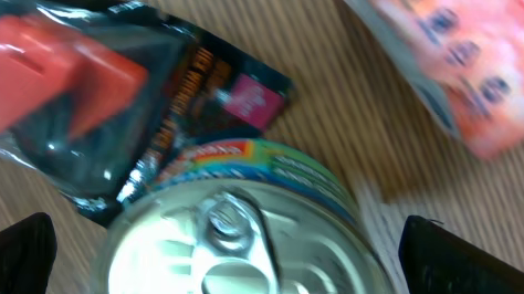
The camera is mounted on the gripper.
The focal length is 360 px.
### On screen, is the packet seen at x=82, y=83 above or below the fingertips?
Above.

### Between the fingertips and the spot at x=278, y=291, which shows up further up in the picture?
The fingertips.

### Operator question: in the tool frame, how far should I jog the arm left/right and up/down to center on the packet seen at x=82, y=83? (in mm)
Left 39 millimetres, then up 35 millimetres.

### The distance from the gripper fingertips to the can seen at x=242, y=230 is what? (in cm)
Approx. 2.1 centimetres.

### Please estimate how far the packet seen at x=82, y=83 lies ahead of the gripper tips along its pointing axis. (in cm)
Approx. 1.8 centimetres.

